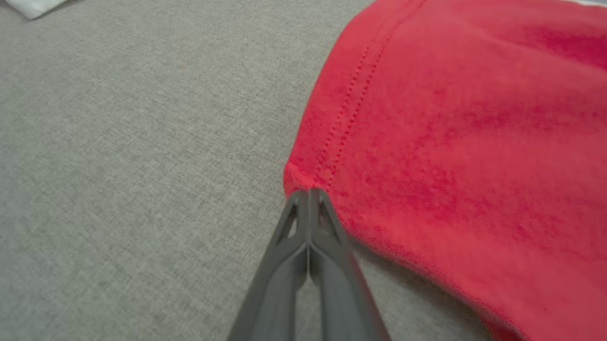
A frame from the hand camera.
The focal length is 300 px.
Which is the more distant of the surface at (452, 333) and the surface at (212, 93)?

the surface at (212, 93)

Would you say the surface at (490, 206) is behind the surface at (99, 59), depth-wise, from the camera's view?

no

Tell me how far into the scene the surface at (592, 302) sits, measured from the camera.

7.9 centimetres

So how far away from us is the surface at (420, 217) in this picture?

9.9 centimetres

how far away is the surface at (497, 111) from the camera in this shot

9.9 centimetres

